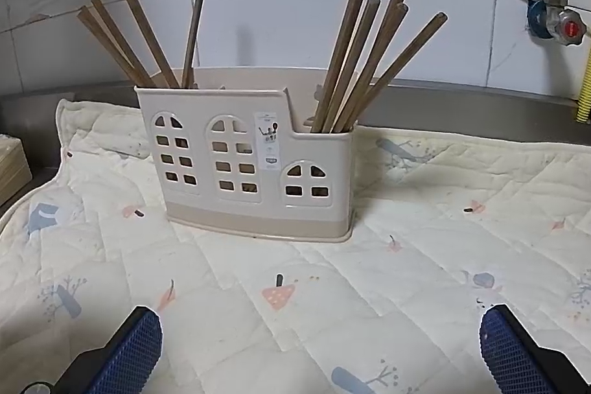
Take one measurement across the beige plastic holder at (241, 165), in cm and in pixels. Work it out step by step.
True size ≈ 15.6 cm
Edges: (243, 68), (243, 234)
Size in the image = 234 - 68 = 166 px
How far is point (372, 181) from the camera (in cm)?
43.0
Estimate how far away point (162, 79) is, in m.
0.356
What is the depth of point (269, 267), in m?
0.337
